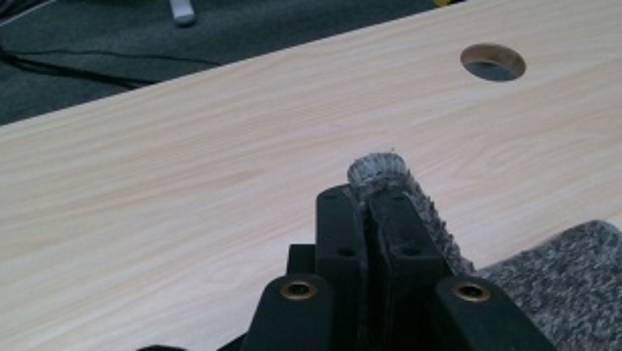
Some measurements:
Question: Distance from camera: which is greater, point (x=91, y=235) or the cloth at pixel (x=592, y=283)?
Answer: point (x=91, y=235)

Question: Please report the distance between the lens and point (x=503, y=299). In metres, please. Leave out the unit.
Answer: 0.070

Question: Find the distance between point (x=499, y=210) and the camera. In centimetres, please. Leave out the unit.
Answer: 25.4

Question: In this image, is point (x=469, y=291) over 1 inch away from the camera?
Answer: yes

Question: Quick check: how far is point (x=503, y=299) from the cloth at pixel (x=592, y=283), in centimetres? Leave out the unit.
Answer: 17.6

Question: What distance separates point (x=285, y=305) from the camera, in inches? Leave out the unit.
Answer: 2.7

